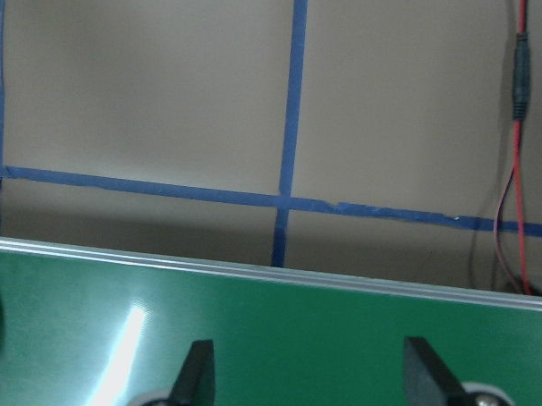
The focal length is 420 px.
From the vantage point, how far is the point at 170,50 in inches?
12.77

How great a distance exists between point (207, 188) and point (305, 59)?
0.125 meters

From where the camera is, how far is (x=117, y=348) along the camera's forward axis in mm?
282

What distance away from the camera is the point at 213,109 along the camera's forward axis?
326mm

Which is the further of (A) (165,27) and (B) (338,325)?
(A) (165,27)

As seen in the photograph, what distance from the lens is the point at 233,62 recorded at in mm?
320

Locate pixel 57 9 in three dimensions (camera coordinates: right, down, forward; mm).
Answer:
(-169, -154, 331)

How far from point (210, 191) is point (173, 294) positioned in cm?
9.3

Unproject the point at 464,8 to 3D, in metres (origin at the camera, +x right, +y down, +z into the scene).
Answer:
(0.138, -0.139, 0.295)

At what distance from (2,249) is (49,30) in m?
0.177

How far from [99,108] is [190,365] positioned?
266 mm

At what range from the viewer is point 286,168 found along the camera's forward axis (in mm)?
324

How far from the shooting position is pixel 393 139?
1.023 feet

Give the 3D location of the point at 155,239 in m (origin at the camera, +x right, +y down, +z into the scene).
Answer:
(-0.096, 0.030, 0.345)

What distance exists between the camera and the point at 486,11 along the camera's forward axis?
0.293 meters

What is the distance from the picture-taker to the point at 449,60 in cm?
30.0

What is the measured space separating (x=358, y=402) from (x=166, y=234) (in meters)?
0.191

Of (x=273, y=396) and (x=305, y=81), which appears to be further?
(x=305, y=81)

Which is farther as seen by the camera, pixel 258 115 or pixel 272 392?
pixel 258 115

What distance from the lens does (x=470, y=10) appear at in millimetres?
294

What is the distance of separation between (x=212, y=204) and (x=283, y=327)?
11.9 centimetres
